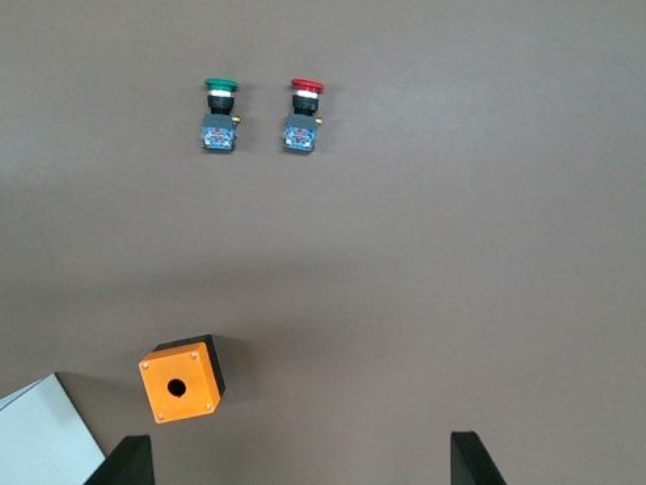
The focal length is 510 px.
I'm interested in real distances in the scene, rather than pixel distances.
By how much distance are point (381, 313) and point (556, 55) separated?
1.198ft

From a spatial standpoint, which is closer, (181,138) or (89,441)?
(181,138)

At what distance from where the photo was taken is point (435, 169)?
60.4cm

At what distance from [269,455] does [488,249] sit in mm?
388

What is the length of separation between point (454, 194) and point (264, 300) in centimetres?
26.6

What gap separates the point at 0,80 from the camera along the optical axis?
60.5cm

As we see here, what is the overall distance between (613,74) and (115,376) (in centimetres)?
71.1

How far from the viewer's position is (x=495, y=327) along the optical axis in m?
0.627

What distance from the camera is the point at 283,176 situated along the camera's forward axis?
0.611m

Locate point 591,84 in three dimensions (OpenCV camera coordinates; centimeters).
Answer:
(31.3, -18.4, 58.4)

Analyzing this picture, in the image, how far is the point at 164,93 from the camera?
0.602 metres

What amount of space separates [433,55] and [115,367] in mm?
547

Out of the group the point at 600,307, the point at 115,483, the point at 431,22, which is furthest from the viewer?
the point at 600,307

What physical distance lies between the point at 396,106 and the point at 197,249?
0.294 metres

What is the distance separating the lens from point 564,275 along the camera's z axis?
61.5cm

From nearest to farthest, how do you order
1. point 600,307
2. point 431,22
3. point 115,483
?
point 115,483
point 431,22
point 600,307

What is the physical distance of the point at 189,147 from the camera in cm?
60.9

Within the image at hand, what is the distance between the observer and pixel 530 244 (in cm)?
61.1

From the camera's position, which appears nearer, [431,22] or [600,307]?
[431,22]

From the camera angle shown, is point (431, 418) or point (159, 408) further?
point (431, 418)

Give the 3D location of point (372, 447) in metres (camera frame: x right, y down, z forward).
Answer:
(0.065, 0.269, 0.654)

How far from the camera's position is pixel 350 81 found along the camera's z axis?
1.947 ft

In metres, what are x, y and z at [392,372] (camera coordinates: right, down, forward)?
(0.088, 0.166, 0.639)
